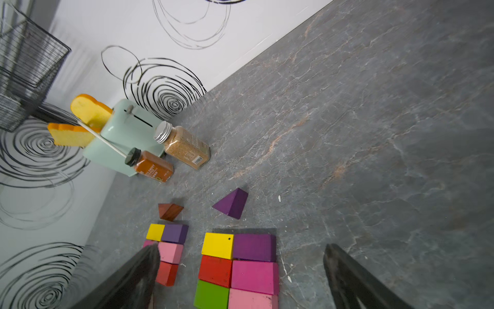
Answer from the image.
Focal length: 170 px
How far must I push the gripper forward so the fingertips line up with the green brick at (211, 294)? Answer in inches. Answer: 2.6 inches.
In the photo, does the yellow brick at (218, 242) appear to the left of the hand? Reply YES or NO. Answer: YES.
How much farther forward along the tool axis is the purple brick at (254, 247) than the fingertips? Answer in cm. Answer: 8.9 centimetres.
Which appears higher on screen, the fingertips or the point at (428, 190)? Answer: The point at (428, 190).
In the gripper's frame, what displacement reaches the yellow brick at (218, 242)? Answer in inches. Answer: Left: 1.5 inches, then down: 5.6 inches, then forward: 4.6 inches.
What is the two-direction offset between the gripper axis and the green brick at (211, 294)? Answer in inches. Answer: Left: 1.6 inches, then down: 6.8 inches.
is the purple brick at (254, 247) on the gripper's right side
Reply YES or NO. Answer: YES.
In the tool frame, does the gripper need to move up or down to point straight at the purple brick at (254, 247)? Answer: Down.
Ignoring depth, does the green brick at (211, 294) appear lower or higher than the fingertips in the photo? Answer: Lower.
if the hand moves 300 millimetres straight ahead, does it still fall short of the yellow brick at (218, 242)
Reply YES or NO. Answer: NO.
